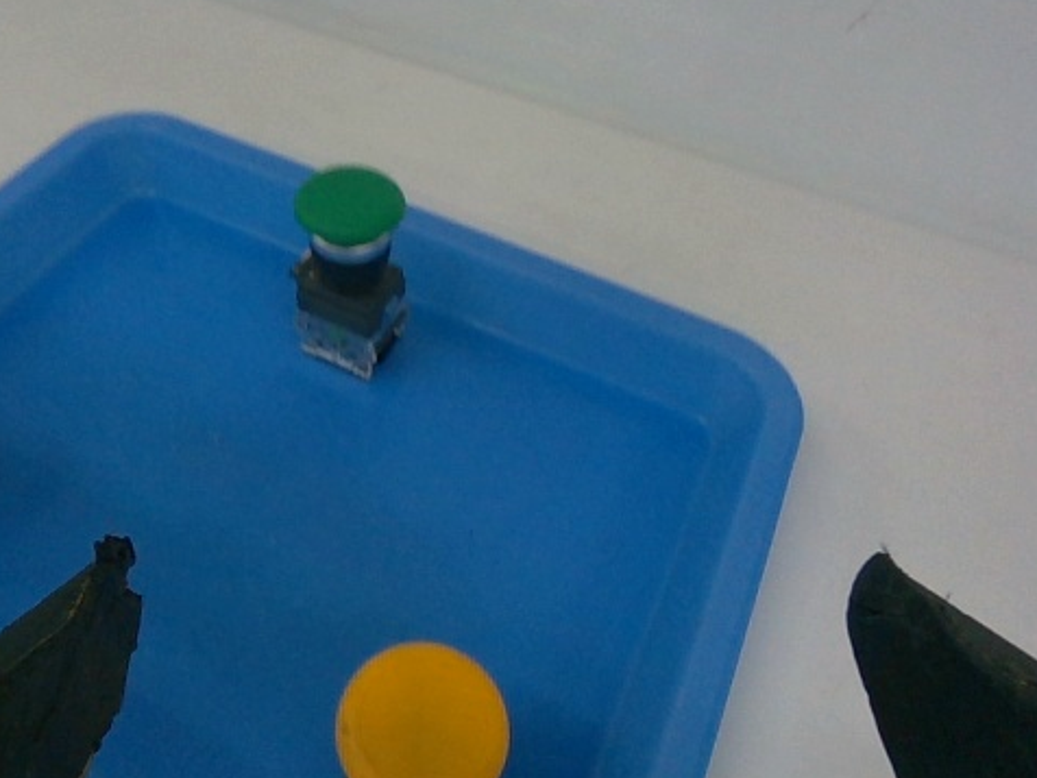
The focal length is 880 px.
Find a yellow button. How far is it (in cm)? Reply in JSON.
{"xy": [421, 733], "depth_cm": 18.8}
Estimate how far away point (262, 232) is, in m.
0.386
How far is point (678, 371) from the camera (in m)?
0.331
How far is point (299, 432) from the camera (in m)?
0.324
